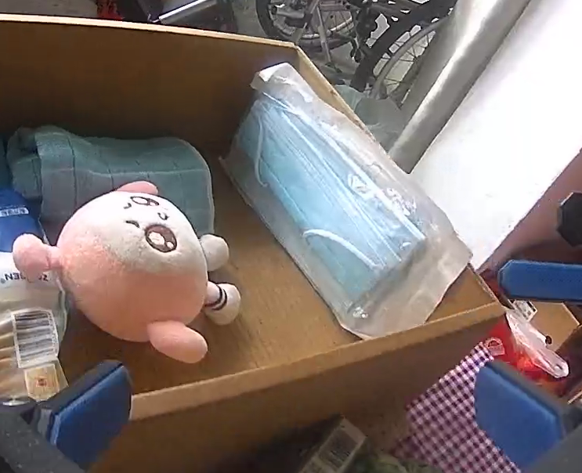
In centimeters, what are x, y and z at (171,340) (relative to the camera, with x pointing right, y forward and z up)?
(-6.4, 31.0, -5.6)

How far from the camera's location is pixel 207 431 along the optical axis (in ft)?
0.818

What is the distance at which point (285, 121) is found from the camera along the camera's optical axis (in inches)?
17.93

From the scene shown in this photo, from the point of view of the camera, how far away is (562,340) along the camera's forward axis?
1.099 metres

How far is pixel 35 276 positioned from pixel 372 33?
1.206m

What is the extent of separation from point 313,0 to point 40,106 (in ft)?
3.082

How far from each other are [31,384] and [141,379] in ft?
0.232

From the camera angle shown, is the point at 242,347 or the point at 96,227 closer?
the point at 96,227

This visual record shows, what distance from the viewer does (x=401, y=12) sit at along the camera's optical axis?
1.327 meters

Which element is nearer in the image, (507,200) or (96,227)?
(96,227)

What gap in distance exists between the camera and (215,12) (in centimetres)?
111.7

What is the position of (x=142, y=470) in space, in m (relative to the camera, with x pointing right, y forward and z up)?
(-0.069, 0.252, -0.109)

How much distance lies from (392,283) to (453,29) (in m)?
1.005

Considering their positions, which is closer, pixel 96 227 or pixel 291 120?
pixel 96 227

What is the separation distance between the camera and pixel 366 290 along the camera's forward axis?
40.1cm

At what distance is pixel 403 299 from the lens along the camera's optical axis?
0.389 meters

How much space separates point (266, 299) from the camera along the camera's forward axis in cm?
42.3
